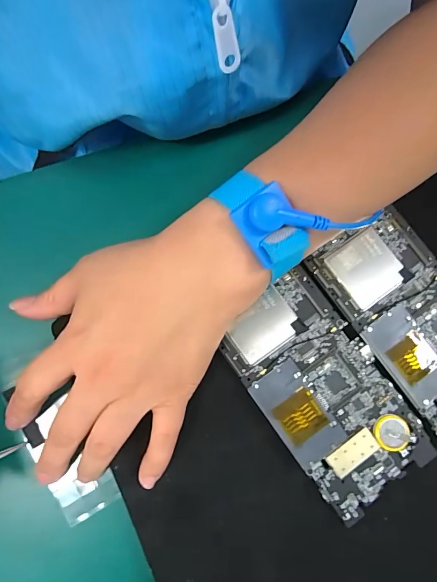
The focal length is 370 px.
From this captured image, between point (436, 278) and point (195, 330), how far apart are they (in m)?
0.16

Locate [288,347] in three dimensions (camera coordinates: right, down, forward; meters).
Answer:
(0.044, 0.036, 0.220)

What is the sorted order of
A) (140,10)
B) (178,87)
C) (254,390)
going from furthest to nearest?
(254,390)
(178,87)
(140,10)

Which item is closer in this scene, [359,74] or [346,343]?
[359,74]

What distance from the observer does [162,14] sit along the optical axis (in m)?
0.16

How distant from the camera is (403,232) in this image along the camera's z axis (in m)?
0.23

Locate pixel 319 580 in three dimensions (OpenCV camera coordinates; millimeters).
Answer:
(58, 165, 195)

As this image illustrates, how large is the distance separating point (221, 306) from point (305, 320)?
6.6 centimetres

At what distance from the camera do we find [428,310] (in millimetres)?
221

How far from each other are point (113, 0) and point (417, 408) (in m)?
0.25

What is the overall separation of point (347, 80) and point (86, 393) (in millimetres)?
216

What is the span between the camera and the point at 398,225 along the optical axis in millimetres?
233

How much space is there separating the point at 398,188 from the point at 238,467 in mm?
187

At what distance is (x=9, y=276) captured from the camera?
0.852 feet

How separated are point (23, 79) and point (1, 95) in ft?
0.07

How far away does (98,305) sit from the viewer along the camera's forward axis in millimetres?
191

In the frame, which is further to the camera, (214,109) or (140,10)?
(214,109)

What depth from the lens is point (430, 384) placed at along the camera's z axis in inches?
8.12

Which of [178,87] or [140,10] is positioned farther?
[178,87]

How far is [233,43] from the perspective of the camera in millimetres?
171

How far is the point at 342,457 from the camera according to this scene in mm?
201

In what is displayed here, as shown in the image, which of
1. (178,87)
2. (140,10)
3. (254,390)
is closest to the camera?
(140,10)

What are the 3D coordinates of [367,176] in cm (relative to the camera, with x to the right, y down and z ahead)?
(7.6, -5.7, 18.3)
